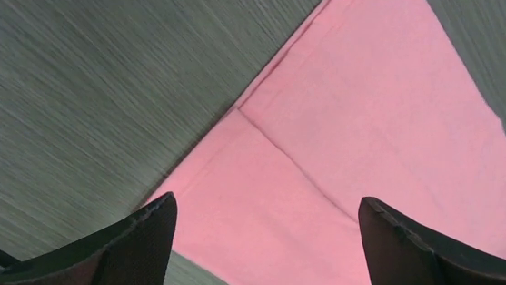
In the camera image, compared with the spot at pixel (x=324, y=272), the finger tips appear higher.
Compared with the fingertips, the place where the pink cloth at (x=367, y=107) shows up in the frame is higher.
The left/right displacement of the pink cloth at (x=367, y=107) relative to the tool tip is 9 centimetres right.
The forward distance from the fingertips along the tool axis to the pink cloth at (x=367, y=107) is 17 centimetres.
